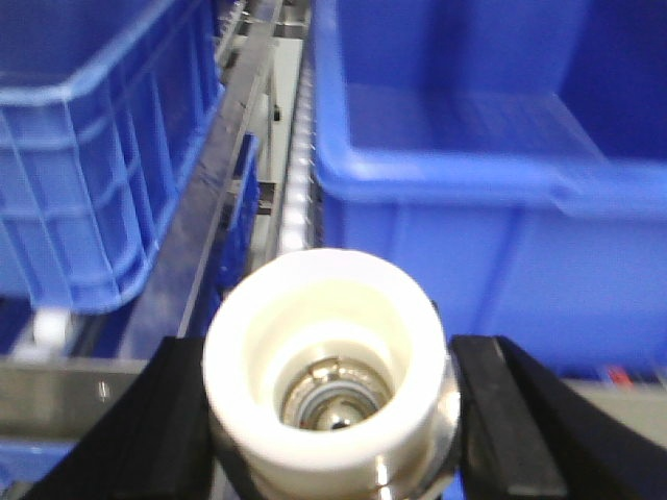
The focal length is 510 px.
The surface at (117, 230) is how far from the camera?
0.353 m

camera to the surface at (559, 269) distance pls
0.302 m

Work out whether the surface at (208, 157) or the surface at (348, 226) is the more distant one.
The surface at (208, 157)

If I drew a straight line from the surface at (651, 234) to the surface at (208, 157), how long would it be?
0.396 m

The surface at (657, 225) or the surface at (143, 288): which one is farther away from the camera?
The surface at (143, 288)

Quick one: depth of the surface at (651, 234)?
0.281 m

